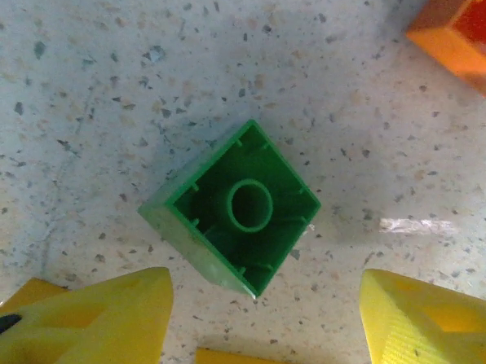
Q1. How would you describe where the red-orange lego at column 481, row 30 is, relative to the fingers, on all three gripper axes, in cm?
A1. 4.3 cm to the right; 6.9 cm up; 0.2 cm forward.

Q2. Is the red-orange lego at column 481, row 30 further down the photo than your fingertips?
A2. No.

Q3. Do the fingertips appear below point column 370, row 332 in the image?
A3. No.

